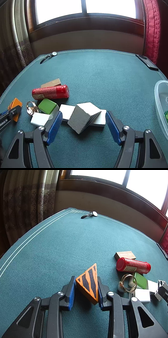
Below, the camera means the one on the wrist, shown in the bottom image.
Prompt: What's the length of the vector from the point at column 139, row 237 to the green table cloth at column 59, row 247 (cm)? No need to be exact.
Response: 39cm.

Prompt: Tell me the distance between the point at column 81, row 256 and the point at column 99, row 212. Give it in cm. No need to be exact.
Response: 54cm.

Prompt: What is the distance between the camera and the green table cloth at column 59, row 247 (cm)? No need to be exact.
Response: 18cm.

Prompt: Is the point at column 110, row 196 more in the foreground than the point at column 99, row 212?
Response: Yes.

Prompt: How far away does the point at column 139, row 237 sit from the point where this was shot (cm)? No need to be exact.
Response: 34cm.

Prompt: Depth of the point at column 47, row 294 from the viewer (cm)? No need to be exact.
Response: 10cm.

